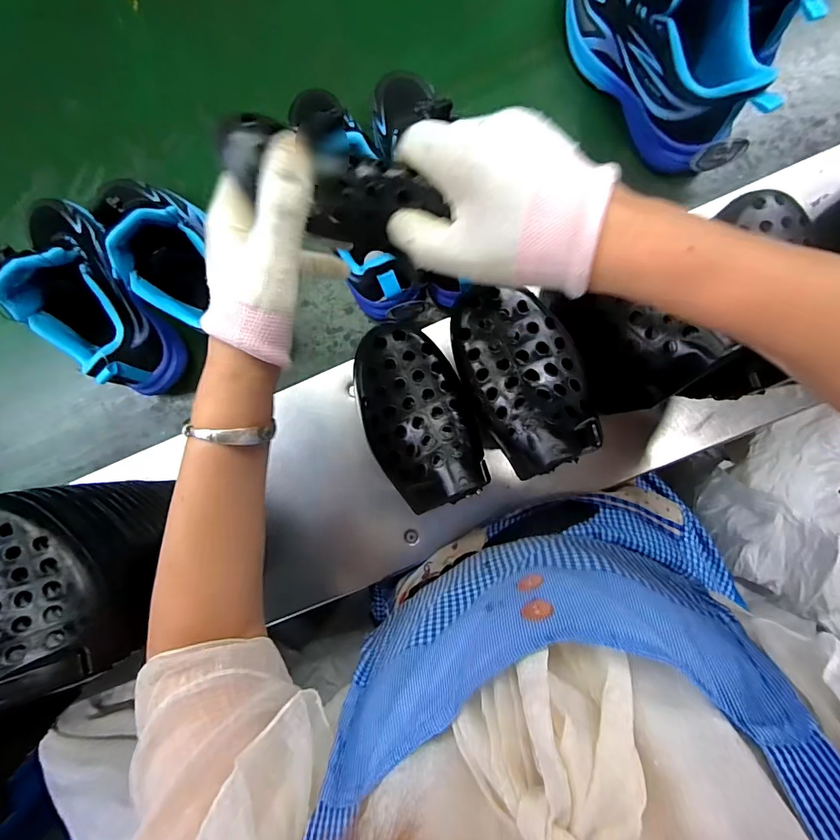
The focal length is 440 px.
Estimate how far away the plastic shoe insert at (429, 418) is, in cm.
33.1
